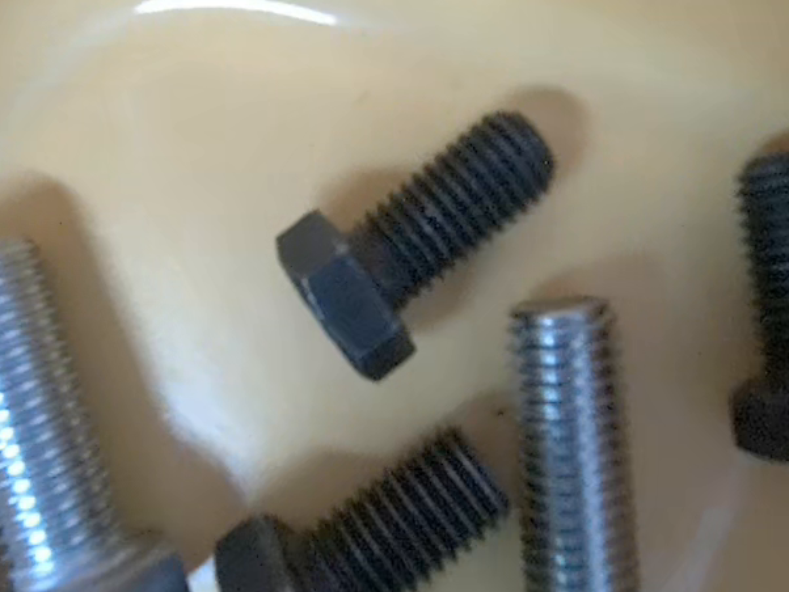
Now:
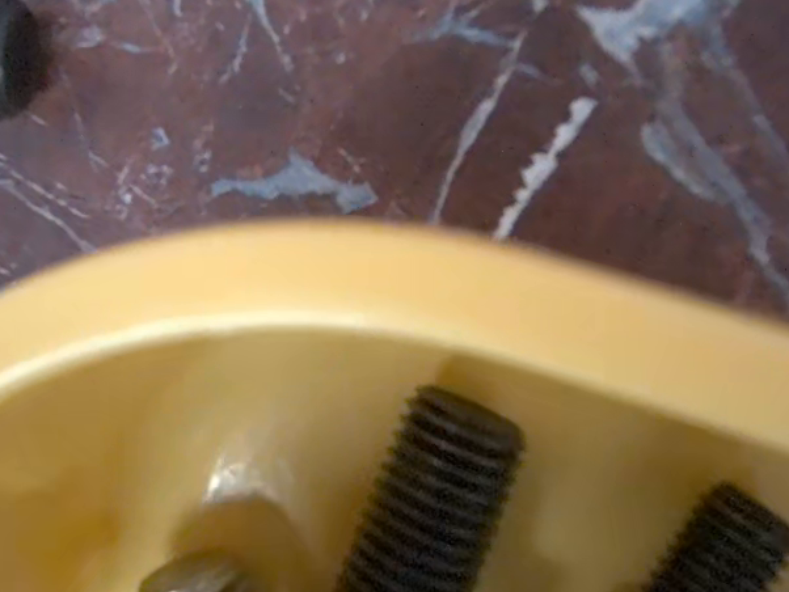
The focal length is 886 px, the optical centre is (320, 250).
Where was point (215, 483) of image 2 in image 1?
[10, 177]
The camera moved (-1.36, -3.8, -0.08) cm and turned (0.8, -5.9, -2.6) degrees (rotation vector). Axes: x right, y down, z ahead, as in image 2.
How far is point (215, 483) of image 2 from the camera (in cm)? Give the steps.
Match in image 1: (10, 177)
Lens distortion: small, but non-square pixels can throw off triangulation
Depth by eye ≈ 11.9 cm
